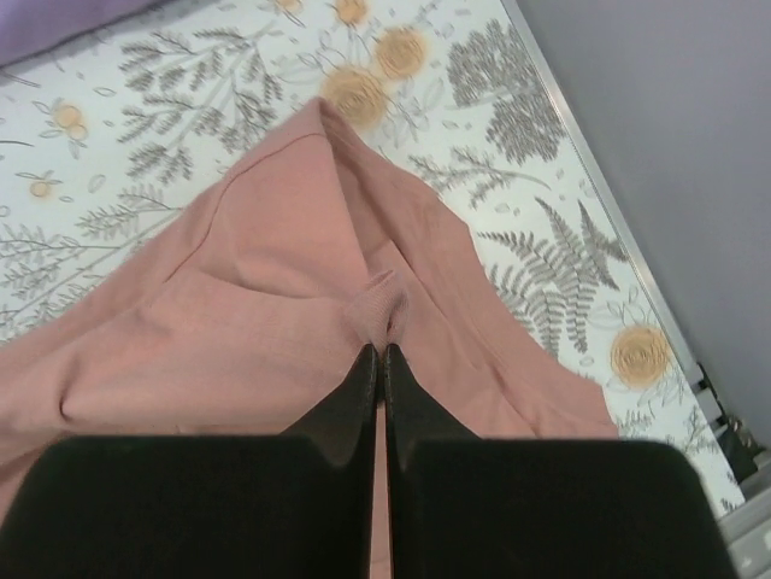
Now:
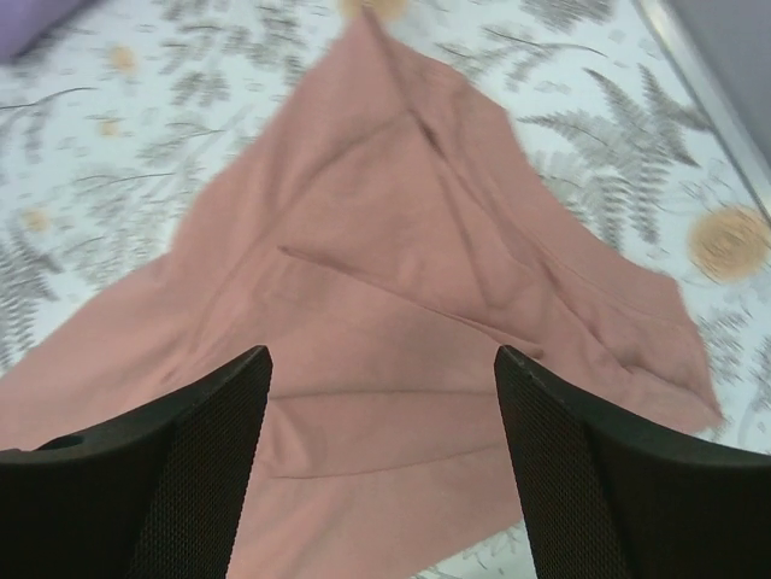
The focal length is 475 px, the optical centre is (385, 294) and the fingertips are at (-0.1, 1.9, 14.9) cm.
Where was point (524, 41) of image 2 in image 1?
[486, 166]
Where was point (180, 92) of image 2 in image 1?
[137, 163]
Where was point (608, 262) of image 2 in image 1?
[548, 368]
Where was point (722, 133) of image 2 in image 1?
[635, 265]
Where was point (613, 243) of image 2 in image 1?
[553, 351]
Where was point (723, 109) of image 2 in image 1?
[637, 245]
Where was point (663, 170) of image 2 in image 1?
[592, 290]
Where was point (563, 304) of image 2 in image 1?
[509, 405]
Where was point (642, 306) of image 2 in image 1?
[574, 408]
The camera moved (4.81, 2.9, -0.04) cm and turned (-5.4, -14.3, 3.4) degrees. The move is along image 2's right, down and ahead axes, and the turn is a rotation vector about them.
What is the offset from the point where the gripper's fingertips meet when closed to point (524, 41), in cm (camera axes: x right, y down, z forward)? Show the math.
In image 1: (486, 166)
Lens distortion: small
Without the rotation = (486, 166) rotated by (5.4, 14.3, -3.4) degrees = (615, 92)
Shift in x = 615 - 524 = 91 px
Pixels from centre = 615 - 385 = 230 px
Depth = (focal length * move right - pixels from centre * move ahead) / shift = (475 * 4.81 - 230 * (-0.04)) / 91 = (2284.75 - (-9.2)) / 91 = 2293.95 / 91 = 25.2 cm
Right of the camera ≈ 7.4 cm
Down from the camera ≈ -13.6 cm
Offset = (right, down, depth) - fingertips = (7.4, -13.6, 25.2) - (-0.1, 1.9, 14.9) = (7.5, -15.5, 10.3) cm
Between the fingers? no
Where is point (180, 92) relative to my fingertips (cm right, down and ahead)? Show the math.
In image 1: (137, 163)
Lens distortion: small
Without the rotation = (137, 163) rotated by (5.4, 14.3, -3.4) degrees = (261, 139)
Shift in x = 261 - 180 = 81 px
Pixels from centre = 261 - 385 = -124 px
Depth = (focal length * move right - pixels from centre * move ahead) / shift = (475 * 4.81 - (-124) * (-0.04)) / 81 = (2284.75 - 4.96) / 81 = 2279.79 / 81 = 28.1 cm
Right of the camera ≈ -12.3 cm
Down from the camera ≈ -12.1 cm
Offset = (right, down, depth) - fingertips = (-12.3, -12.1, 28.1) - (-0.1, 1.9, 14.9) = (-12.2, -14.0, 13.2) cm
Between the fingers? no
